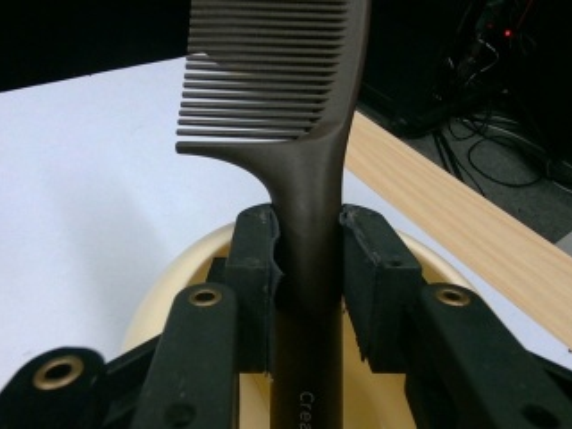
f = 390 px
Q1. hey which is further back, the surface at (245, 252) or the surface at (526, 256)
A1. the surface at (526, 256)

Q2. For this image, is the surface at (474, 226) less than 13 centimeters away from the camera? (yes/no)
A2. no

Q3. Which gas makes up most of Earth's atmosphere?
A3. Nitrogen

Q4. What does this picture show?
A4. It shows a black gripper holding a dark comb by its handle above a cream-coloured round container.

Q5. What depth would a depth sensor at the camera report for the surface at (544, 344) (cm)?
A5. approximately 20.7 centimeters

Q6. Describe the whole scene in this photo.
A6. A dark comb is held upright between the two black jaws of a gripper, above a round, cream-coloured container. They are over a white surface with a strip of light wood along its right side. In the dark background at the upper right, there are loose cables on the floor and a small red light.

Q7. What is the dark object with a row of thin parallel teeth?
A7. A comb

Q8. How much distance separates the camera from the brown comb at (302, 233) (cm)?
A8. approximately 9.5 centimeters

